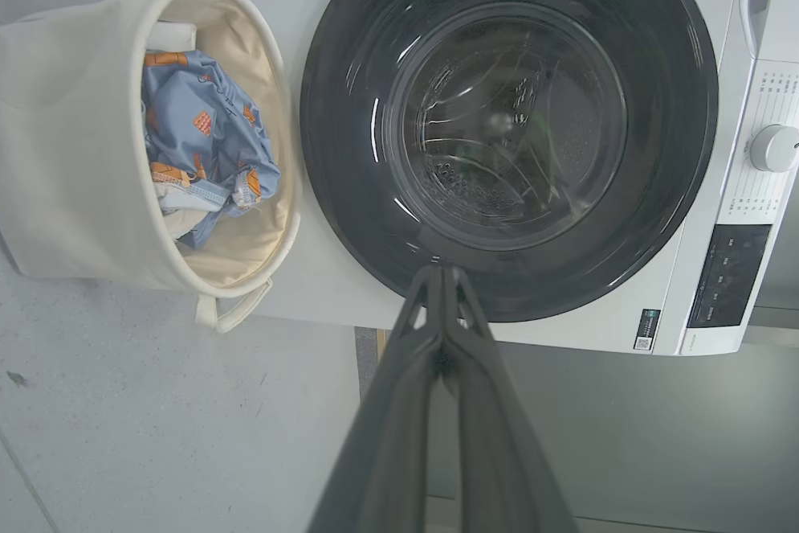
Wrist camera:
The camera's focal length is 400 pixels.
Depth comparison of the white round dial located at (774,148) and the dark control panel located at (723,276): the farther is the dark control panel.
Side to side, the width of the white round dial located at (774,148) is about 1.9 in.
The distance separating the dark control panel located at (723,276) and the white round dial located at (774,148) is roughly 6.5 in.
